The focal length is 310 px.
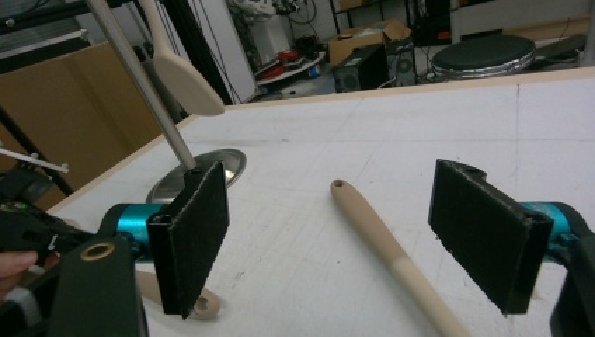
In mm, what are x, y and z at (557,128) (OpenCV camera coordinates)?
(240, -36, 279)

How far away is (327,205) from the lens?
290 millimetres

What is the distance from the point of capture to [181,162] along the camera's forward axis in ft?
1.331

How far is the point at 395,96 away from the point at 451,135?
14.6 centimetres

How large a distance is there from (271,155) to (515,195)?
27.6cm

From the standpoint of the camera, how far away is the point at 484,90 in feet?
1.236

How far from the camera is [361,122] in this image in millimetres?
410

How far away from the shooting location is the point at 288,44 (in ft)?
11.368

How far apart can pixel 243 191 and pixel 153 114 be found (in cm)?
13.9

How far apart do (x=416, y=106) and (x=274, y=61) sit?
312.7cm

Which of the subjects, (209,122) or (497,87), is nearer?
(497,87)

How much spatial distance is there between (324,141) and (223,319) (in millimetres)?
247

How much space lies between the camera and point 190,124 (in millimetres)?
652

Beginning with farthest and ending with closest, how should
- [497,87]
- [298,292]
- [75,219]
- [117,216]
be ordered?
[75,219]
[497,87]
[298,292]
[117,216]

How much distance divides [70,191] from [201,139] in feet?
5.715

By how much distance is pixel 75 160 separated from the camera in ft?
5.917

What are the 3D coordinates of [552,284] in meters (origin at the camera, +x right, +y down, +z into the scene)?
(0.144, 0.066, 0.171)

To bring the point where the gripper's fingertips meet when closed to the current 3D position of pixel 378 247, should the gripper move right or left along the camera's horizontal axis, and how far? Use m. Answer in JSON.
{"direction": "right", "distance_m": 0.047}

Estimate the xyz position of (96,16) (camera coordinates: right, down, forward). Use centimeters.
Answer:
(-20.9, -15.7, 31.3)

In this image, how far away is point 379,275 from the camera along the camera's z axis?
210mm

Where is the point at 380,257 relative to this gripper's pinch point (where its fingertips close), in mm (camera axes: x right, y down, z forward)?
(48, 55, 95)

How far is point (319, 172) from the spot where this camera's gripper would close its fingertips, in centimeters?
23.1

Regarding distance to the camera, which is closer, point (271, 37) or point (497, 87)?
point (497, 87)

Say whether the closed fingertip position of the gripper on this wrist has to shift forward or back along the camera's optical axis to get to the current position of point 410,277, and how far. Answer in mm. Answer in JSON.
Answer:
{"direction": "forward", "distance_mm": 71}

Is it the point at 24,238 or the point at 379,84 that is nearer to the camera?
the point at 24,238

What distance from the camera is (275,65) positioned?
3256mm

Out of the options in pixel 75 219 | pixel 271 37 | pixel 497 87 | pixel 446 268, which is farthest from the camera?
pixel 271 37
